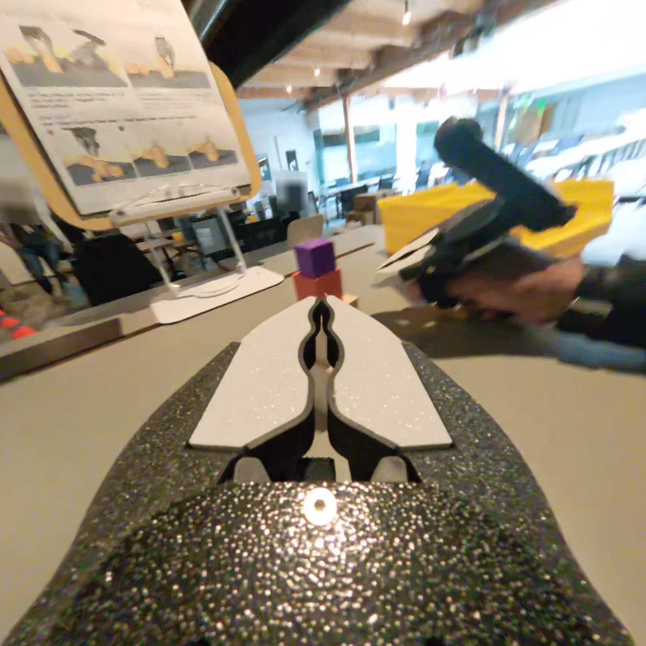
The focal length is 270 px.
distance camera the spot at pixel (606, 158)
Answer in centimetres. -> Maybe 465.1 centimetres.
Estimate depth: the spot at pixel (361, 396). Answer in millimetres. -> Its depth is about 77 millimetres.
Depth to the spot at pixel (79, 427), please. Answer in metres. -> The spot at pixel (79, 427) sits about 0.253 metres away.
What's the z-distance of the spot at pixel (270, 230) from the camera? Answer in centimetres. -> About 264.5 centimetres.
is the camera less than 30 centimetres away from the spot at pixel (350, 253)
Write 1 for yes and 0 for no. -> 0
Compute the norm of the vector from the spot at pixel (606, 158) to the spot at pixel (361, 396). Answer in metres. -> That's roughly 7.244 metres.
